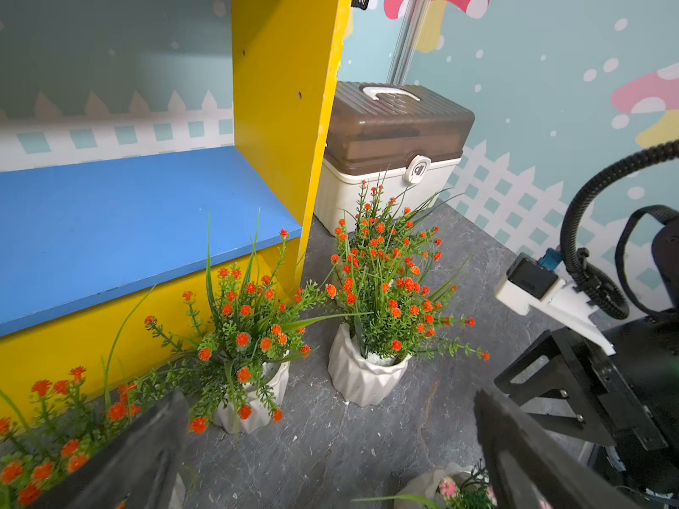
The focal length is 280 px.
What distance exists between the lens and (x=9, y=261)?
0.728ft

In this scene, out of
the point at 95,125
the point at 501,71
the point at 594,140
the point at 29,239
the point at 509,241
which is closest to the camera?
the point at 29,239

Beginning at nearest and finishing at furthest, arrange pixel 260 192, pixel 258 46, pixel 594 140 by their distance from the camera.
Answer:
pixel 258 46 < pixel 260 192 < pixel 594 140

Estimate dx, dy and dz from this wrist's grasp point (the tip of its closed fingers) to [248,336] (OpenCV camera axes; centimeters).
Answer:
(-6.4, 0.8, 11.2)

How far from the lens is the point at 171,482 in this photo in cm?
8.8

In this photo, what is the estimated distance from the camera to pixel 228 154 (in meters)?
0.404

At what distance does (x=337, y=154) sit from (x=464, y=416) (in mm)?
395

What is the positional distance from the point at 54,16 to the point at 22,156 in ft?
0.653

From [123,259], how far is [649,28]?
785mm

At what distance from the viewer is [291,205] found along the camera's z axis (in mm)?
334

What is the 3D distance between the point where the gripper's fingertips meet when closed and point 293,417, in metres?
0.267

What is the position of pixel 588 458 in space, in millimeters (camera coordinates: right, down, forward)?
(317, 244, 383)

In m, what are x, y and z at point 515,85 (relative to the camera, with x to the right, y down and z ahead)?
(0.370, -0.335, 0.606)

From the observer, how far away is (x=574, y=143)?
1.847 ft

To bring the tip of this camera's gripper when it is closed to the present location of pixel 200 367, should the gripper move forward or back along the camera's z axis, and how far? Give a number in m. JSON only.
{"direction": "forward", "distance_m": 0.131}

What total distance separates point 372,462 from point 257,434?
128mm

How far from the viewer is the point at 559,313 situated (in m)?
0.253

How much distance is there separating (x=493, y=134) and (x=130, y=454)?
78.2cm

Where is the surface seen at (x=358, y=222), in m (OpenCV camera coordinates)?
(0.022, -0.038, 0.350)

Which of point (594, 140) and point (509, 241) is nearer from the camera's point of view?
point (594, 140)

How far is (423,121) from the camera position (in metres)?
0.493

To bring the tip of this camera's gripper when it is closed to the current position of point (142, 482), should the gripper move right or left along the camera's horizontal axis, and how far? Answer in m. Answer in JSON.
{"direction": "left", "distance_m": 0.054}

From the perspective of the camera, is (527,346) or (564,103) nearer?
(527,346)

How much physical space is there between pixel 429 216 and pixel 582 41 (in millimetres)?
388

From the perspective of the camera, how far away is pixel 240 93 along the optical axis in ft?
1.192

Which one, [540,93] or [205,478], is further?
[540,93]

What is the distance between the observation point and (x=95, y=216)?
10.74 inches
